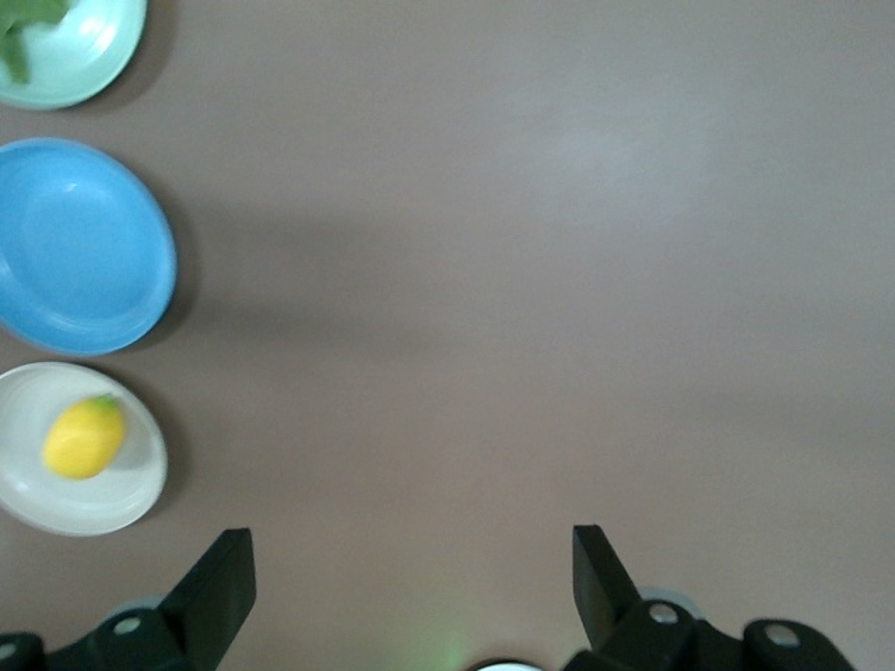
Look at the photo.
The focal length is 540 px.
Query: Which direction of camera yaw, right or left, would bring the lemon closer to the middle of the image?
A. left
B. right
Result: A
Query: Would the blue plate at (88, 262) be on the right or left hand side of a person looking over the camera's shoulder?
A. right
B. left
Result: B
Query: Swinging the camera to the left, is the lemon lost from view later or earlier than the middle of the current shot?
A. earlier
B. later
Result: B
